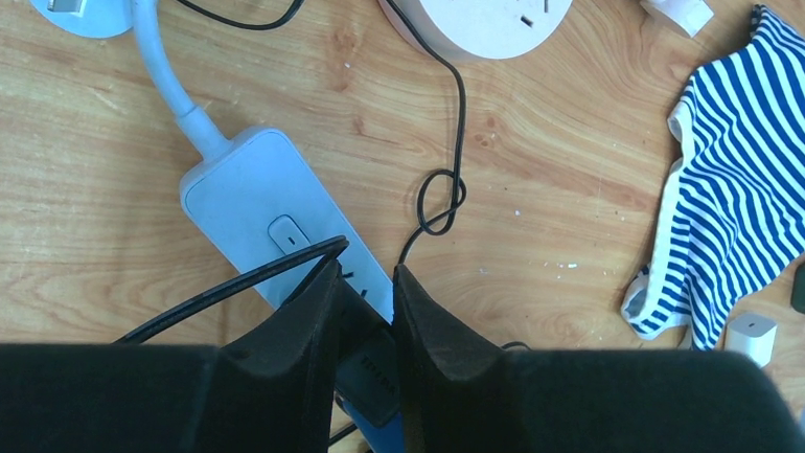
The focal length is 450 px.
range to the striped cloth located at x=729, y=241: 35 centimetres.
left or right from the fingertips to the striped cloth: Right.
